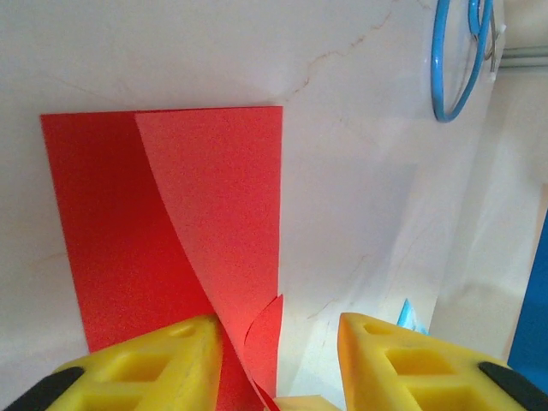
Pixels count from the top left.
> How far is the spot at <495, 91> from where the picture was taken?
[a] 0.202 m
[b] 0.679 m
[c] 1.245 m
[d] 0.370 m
[b]
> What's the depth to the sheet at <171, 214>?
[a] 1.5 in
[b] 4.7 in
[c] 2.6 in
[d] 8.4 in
[b]
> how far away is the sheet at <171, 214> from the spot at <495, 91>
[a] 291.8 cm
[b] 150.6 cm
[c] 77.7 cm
[c]
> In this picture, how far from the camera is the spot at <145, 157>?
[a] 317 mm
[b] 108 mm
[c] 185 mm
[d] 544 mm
[b]
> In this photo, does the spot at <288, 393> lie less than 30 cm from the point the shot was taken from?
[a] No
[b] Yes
[b]
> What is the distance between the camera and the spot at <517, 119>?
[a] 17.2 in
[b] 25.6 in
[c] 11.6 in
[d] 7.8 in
[b]
